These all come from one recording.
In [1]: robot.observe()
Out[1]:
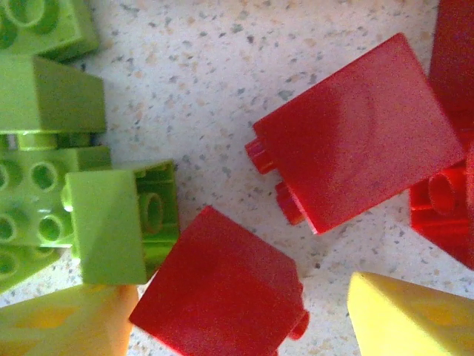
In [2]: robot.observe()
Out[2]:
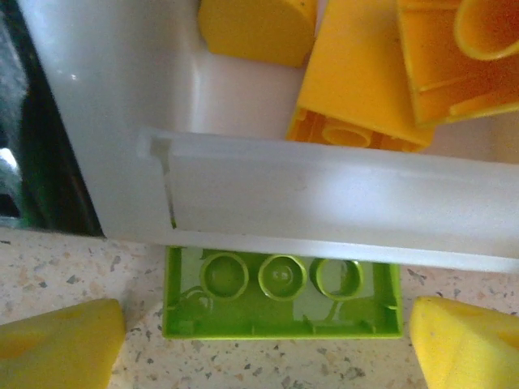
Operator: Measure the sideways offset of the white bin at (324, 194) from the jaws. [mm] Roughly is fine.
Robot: 11 millimetres right
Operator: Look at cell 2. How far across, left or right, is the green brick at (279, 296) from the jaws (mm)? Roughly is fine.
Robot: 4 millimetres right
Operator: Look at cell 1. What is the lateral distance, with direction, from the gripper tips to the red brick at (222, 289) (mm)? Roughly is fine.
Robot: 5 millimetres left
